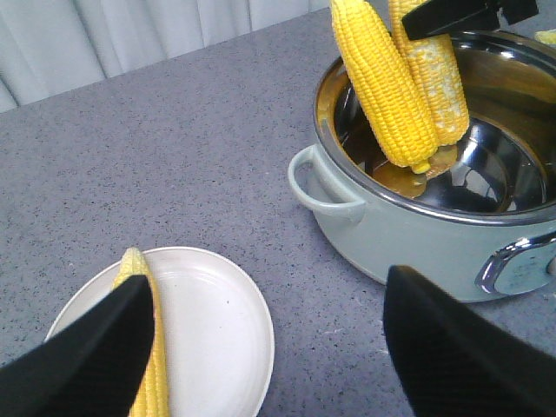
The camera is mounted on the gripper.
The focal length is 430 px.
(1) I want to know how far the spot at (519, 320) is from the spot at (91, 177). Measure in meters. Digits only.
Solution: 0.478
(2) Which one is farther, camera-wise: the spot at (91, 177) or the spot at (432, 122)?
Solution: spot at (91, 177)
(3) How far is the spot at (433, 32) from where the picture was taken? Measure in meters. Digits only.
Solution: 0.366
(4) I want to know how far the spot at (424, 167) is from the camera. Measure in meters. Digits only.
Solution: 0.403
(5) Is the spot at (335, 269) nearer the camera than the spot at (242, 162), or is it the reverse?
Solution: spot at (335, 269)
